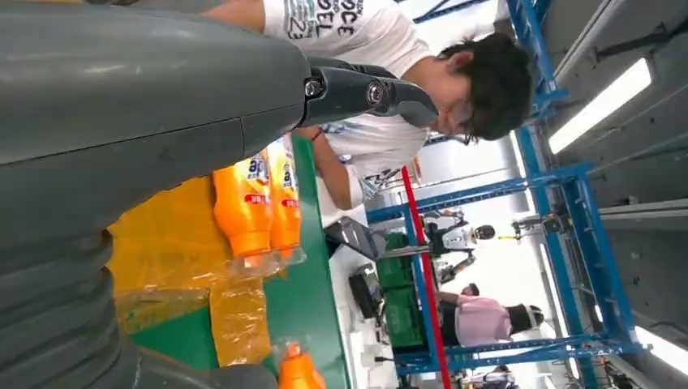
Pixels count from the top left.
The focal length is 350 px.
<question>Estimate the distance from the camera to point (139, 331). In meters, please.</question>
<answer>0.34 metres.</answer>
<question>Is point (345, 188) out past 0.59 metres from the camera?</question>
<answer>Yes.</answer>
<question>Depth to point (320, 140), please. In meters, please.</question>
<answer>0.94 metres.</answer>
<question>distance between point (345, 188) and point (320, 140) (meters)?</question>
<answer>0.15 metres.</answer>
